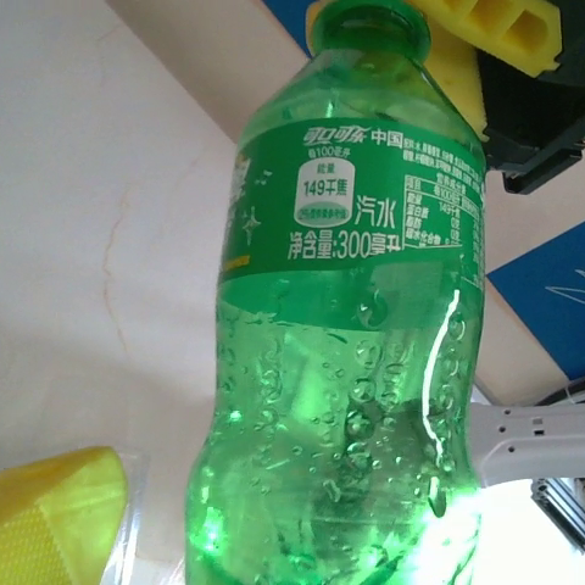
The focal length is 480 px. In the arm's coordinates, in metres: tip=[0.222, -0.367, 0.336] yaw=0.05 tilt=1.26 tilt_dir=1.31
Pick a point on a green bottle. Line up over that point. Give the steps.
Green bottle: at (343, 366)
Where the gripper would land: (363, 470)
Gap right in the image ≈ -0.019 m
Gap up in the image ≈ 0.010 m
Image right, in the arm's axes = (cos(yaw), sin(yaw)) = (cos(0.05), sin(0.05)) = (0.999, 0.050)
Image up, in the arm's axes = (-sin(yaw), cos(yaw)) = (-0.050, 0.999)
Move = gap right * image right + gap up * image up = -0.019 * (0.999, 0.050) + 0.010 * (-0.050, 0.999) = (-0.019, 0.009) m
Target = tip + move = (0.222, -0.367) + (-0.019, 0.009) = (0.203, -0.358) m
Distance to move = sqrt((-0.019)^2 + 0.009^2) = 0.021 m
Lined up to begin with (within 0.02 m)? 0.021 >= 0.02, so no
